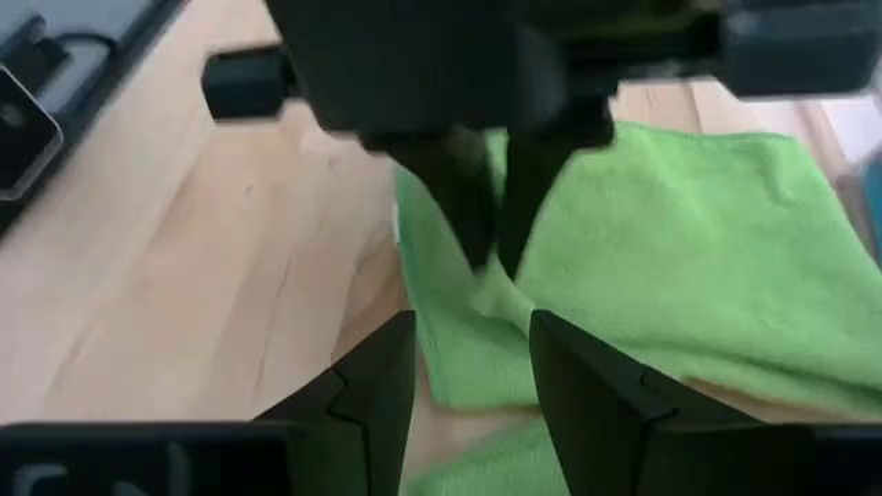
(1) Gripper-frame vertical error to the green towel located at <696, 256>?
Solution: down 2.0 cm
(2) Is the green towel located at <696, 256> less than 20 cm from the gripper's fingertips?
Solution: yes
